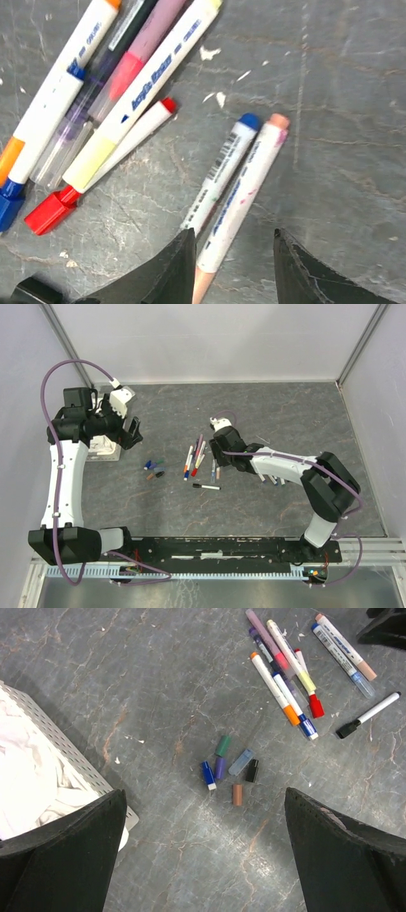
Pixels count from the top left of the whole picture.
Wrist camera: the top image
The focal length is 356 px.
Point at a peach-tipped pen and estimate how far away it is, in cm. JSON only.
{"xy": [241, 195], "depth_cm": 19.1}
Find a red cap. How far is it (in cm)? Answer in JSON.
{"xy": [53, 210], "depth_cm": 19.2}
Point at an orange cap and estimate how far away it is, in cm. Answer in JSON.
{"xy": [7, 161], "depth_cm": 19.1}
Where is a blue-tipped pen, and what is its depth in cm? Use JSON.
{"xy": [221, 175], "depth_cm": 18.9}
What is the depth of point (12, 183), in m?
0.192
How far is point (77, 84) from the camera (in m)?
0.183
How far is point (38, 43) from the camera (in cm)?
19.4
